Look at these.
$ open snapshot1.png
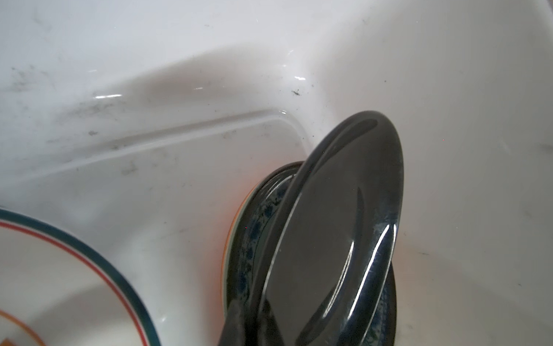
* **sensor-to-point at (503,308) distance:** 0.185 metres
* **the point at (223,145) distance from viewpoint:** 0.178 metres
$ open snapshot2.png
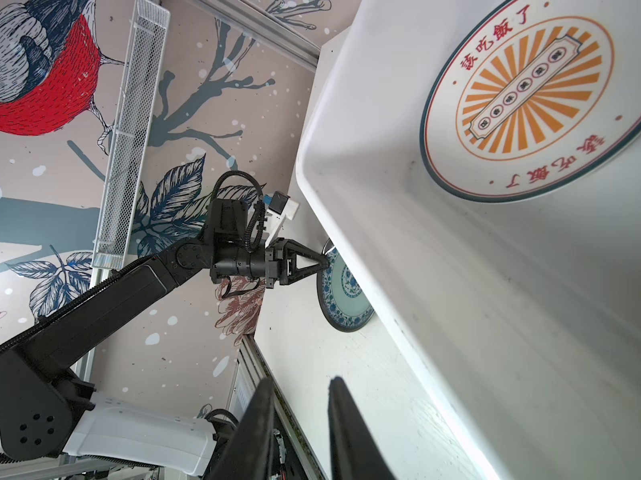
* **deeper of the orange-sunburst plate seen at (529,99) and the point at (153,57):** the point at (153,57)
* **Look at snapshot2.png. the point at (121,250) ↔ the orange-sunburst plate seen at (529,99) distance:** 0.677 metres
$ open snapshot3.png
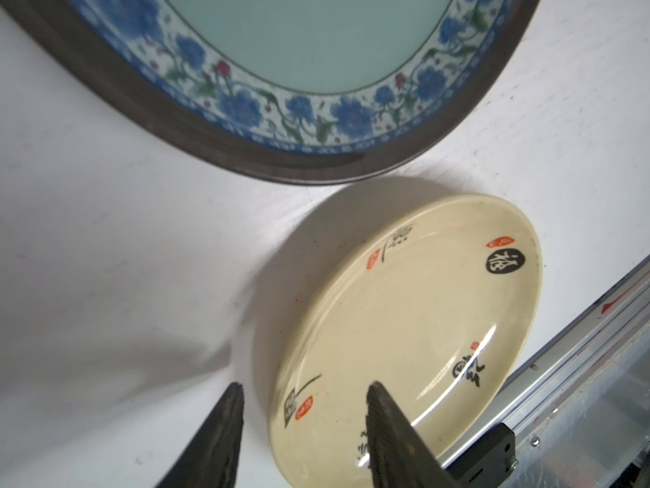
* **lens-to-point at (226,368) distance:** 0.103 metres
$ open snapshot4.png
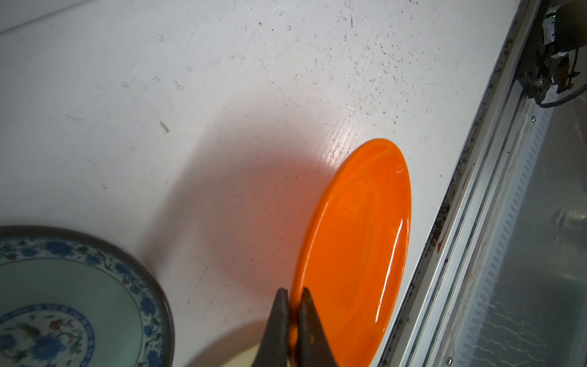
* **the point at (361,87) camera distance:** 0.204 metres
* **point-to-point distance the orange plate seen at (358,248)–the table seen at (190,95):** 0.153 metres
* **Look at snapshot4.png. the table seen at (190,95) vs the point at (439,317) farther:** the point at (439,317)
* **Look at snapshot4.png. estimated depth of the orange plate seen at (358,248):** 0.136 metres
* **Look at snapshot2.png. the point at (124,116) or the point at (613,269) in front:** the point at (613,269)
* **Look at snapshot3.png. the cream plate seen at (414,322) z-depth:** 0.145 metres
